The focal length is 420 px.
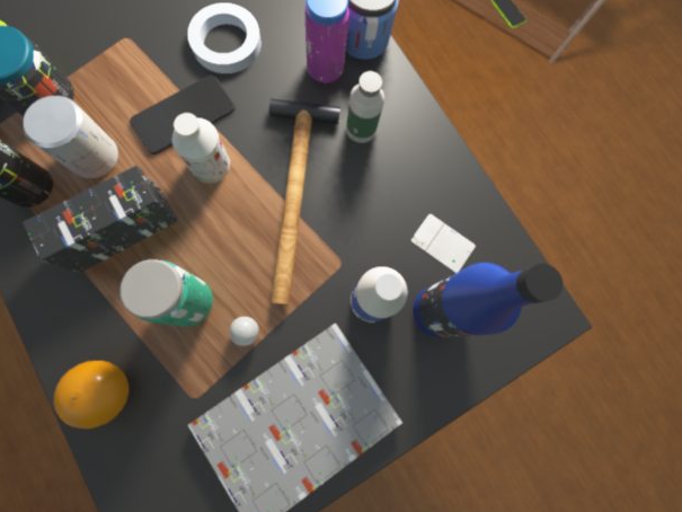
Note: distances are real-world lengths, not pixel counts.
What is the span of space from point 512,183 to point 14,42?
1509 millimetres

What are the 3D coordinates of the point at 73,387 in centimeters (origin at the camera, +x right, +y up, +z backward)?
(-32.2, -15.8, -50.8)

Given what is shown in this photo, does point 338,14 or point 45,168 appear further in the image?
point 45,168

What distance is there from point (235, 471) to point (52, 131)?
1.626 ft

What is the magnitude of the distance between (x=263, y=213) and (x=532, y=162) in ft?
4.39

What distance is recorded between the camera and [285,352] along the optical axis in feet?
1.98

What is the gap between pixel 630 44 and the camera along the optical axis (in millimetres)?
1764

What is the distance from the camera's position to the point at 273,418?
561mm

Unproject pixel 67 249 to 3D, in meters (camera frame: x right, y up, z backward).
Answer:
(-0.346, 0.008, -0.532)

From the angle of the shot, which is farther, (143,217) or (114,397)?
(143,217)

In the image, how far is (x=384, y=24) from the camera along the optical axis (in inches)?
25.00

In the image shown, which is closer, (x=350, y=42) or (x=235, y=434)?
(x=235, y=434)

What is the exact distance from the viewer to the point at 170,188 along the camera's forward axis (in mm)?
643

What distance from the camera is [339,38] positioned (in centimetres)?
60.0

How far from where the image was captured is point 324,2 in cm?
56.1

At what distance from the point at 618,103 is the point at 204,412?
1.92 meters

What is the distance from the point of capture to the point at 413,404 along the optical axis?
59.8 centimetres
